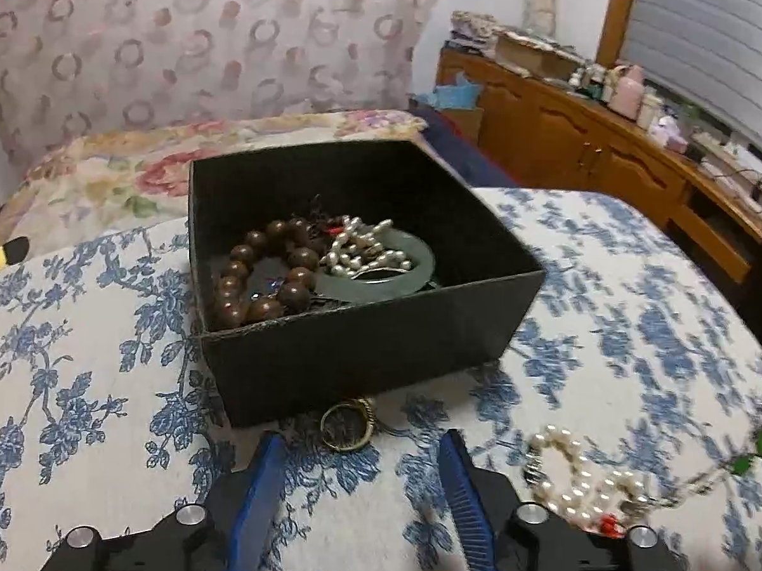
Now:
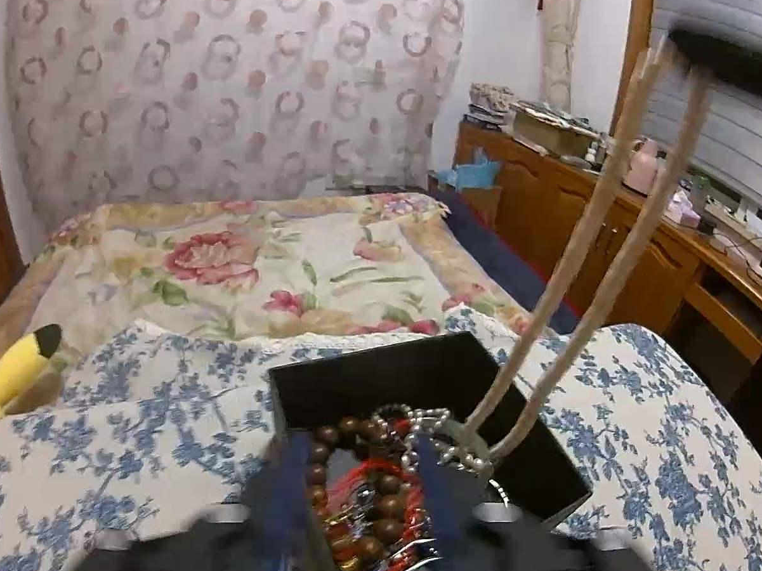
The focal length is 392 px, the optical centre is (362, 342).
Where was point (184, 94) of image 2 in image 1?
[157, 30]
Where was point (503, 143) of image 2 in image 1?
[485, 67]
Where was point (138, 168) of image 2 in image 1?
[113, 105]
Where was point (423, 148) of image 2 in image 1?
[403, 72]
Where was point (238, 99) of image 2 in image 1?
[213, 31]
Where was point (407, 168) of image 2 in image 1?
[386, 91]
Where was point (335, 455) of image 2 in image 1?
[262, 263]
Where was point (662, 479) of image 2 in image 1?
[645, 326]
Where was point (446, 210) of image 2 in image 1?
[423, 124]
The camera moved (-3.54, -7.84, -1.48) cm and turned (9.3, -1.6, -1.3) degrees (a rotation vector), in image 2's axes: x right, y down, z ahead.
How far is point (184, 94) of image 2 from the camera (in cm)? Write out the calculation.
In image 1: (157, 30)
Lens distortion: too large to triangulate
Depth by eye ≈ 140.0 cm
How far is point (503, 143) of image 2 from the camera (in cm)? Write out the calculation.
In image 1: (485, 67)
Lens distortion: too large to triangulate
Depth by eye ≈ 166.1 cm
